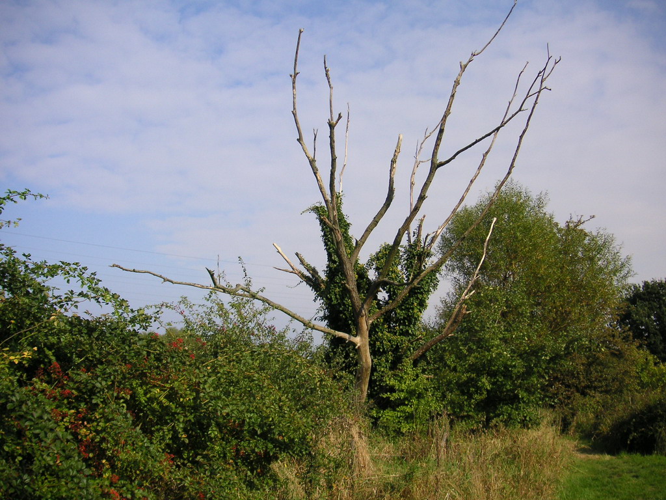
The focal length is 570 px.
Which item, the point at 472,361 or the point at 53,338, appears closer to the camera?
the point at 53,338

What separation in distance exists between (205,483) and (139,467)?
639mm

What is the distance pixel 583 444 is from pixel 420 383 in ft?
16.7

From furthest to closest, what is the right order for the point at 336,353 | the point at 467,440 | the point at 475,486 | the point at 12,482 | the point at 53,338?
1. the point at 336,353
2. the point at 467,440
3. the point at 475,486
4. the point at 53,338
5. the point at 12,482

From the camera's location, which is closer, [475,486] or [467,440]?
[475,486]

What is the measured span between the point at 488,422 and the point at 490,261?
11787 mm

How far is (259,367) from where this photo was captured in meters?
6.30

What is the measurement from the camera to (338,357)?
11.3 metres

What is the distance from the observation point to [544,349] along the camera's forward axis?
1407 centimetres

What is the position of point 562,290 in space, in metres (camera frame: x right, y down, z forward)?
(9.24, 1.61, 22.95)

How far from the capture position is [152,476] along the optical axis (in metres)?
4.35

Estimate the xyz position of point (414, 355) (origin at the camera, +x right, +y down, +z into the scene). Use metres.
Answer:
(2.03, 2.62, 14.19)

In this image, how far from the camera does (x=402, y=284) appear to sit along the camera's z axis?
11.9m

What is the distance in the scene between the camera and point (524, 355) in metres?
14.2

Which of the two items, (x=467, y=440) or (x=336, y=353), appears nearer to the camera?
(x=467, y=440)

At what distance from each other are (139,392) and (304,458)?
2.15 metres

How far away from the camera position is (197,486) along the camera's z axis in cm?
452

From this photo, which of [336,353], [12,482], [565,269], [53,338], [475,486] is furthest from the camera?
[565,269]

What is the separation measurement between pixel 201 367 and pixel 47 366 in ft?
4.09

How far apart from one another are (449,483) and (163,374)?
4.31 metres

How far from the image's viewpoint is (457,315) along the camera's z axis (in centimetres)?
1423

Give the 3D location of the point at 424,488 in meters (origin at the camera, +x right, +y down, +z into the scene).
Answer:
(1.13, 2.95, 7.06)

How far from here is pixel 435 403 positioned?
512 inches
